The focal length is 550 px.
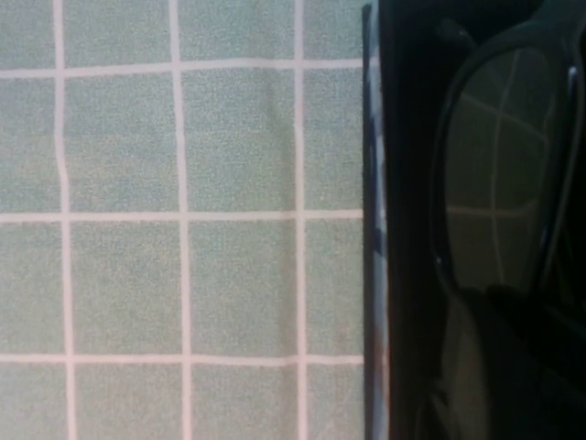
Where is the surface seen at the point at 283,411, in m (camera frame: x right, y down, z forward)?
(-0.001, 0.062, 0.187)

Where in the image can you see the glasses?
(499, 196)

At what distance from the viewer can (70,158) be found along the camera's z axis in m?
0.19

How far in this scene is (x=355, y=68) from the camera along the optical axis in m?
0.18

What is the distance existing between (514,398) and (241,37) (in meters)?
0.15

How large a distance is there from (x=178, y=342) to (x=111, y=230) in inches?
1.75

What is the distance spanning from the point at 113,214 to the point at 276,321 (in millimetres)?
66

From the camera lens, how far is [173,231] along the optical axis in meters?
0.19

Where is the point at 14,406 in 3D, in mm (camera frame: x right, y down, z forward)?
(-94, 62, 192)

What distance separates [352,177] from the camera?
0.597ft

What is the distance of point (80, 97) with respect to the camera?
0.19 metres

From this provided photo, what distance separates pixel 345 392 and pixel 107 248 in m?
0.09

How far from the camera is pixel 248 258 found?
0.19 m

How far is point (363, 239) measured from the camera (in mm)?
182

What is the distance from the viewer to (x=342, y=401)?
0.608 ft
